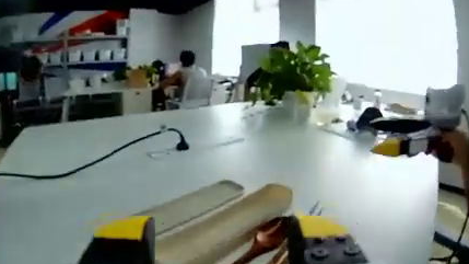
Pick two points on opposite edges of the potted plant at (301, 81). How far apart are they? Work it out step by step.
True size ≈ 34.8 cm
Opposite edges: (262, 61), (325, 93)
Size in the image = sqrt((325 - 262)^2 + (93 - 61)^2) = 71 px
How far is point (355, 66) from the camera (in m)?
2.233
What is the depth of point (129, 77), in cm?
279.6
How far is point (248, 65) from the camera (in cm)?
304.6
